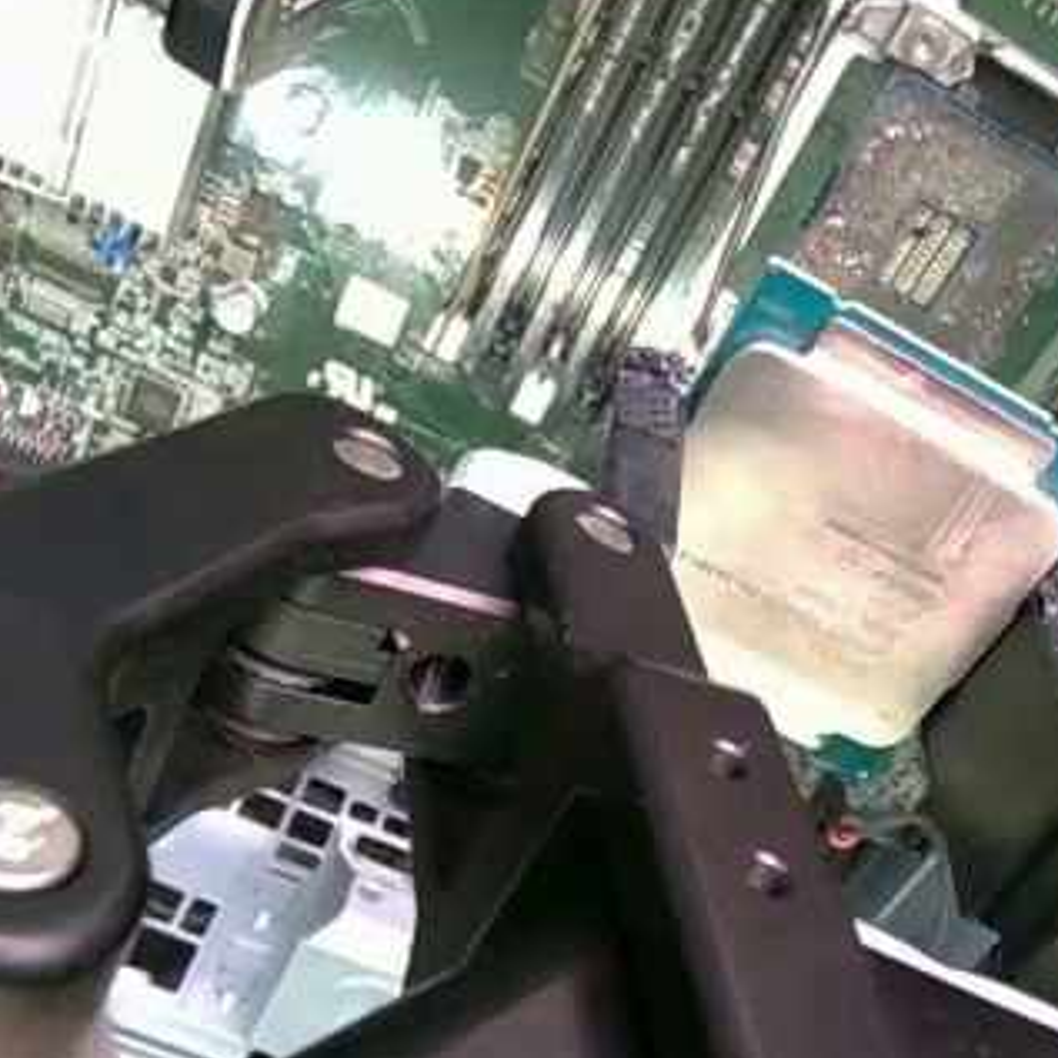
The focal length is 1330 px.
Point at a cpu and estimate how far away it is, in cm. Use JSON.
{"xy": [869, 535], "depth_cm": 14.3}
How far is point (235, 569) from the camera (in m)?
0.09
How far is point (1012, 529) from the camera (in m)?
0.14
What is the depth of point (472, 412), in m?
0.29
